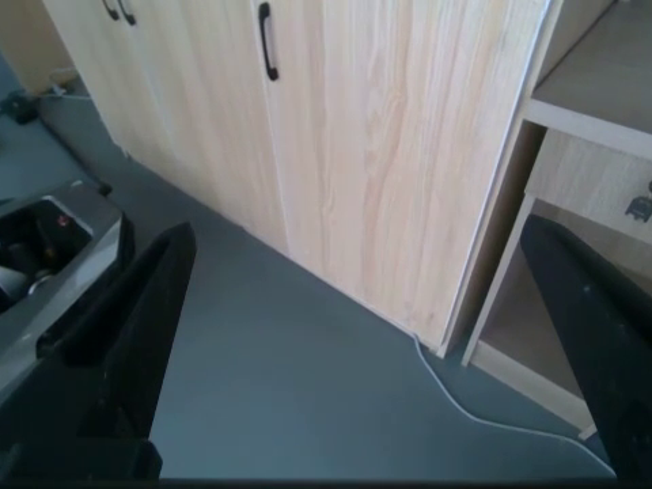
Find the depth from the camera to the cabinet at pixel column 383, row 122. 0.665 meters
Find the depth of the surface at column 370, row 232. 0.850 meters
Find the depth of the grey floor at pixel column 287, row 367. 1.003 meters
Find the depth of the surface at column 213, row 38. 0.771 meters
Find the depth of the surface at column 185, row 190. 1.237 meters
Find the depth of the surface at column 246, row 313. 1.084 meters
